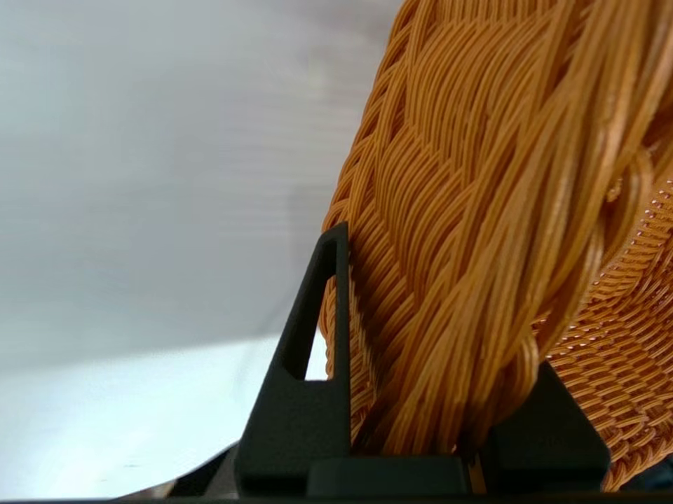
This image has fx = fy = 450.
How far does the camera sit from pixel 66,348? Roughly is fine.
21 cm.
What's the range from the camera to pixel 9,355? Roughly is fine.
20 cm.
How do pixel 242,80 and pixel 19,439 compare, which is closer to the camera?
Pixel 242,80.
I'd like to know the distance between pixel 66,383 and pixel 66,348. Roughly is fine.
2 cm.
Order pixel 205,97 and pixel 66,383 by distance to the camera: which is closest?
Pixel 205,97.
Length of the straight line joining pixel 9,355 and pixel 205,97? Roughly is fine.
14 cm.
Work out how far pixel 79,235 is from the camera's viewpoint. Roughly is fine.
18 cm.
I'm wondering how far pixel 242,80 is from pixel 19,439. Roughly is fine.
20 cm.
